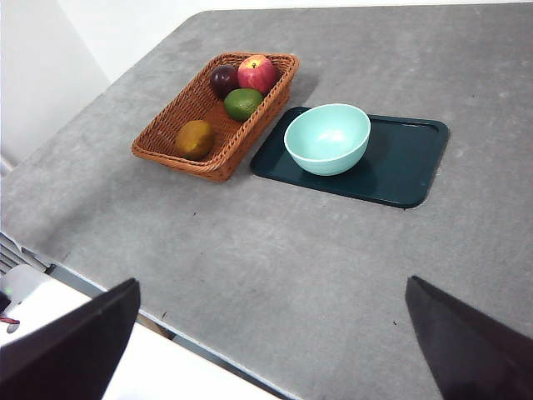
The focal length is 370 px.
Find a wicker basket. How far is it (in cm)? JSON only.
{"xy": [171, 148], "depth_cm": 67.2}
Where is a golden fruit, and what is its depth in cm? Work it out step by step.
Pixel: (196, 138)
Edge pixels: (175, 140), (214, 140)
Size in pixels = 214 − 175 = 39 px
Actual size ≈ 6.4 cm
Distance from the camera = focal length × actual size / size in pixels = 370 × 6.4 / 39 = 60.7 cm
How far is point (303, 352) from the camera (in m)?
0.40
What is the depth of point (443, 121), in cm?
55.7
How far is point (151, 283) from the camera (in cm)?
50.6
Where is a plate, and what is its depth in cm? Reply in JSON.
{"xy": [400, 162], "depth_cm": 52.5}
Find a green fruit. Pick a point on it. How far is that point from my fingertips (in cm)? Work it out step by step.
Where the fingertips would meet: pixel (276, 289), depth ≈ 12.3 cm
Green fruit: pixel (242, 102), depth ≈ 63.0 cm
Ahead = object depth − fingertip depth = 63.0 − 12.3 = 50.7 cm
Right of the fingertips ≈ -5.2 cm
Down from the fingertips ≈ -19.1 cm
Total distance = √(ahead² + right² + down²) = √(50.7² + (-5.2)² + (-19.1)²) = 54.4 cm
